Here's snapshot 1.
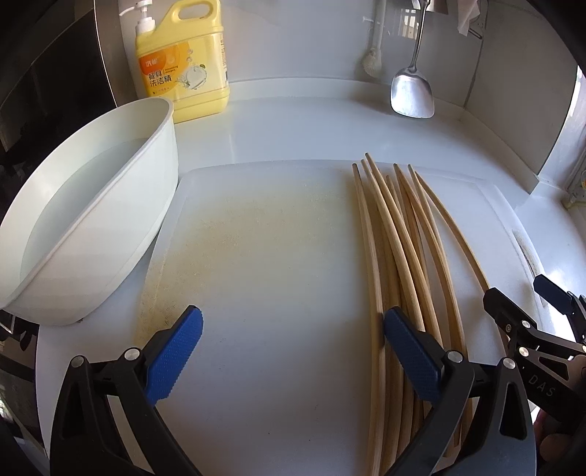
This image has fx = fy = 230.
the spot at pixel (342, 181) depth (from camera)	7.3 in
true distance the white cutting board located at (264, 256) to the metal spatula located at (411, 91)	14.8 in
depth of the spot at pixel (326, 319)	4.7 in
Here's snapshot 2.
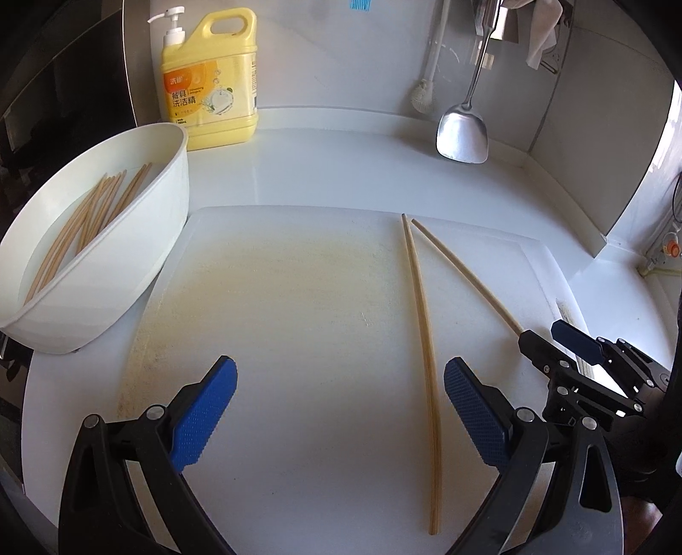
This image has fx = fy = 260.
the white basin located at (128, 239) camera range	4.8 in
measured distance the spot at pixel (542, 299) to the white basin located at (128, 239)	13.0 in
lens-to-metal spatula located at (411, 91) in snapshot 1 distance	11.0 in
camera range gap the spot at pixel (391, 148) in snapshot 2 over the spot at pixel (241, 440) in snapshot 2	9.4 in
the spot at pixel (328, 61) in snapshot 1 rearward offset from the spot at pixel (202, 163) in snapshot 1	3.5 in
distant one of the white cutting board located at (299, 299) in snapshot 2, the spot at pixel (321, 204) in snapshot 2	the spot at pixel (321, 204) in snapshot 2
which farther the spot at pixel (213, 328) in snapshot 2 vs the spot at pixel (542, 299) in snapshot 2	the spot at pixel (542, 299) in snapshot 2
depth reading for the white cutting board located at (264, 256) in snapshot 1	5.6 in
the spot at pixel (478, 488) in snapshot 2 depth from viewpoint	3.9 in
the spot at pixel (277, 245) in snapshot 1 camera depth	5.8 in
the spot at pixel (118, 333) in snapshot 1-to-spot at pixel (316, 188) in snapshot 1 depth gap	2.6 in
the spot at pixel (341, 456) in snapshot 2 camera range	4.4 in
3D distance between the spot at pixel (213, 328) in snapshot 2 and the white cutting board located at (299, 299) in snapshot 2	2.3 in
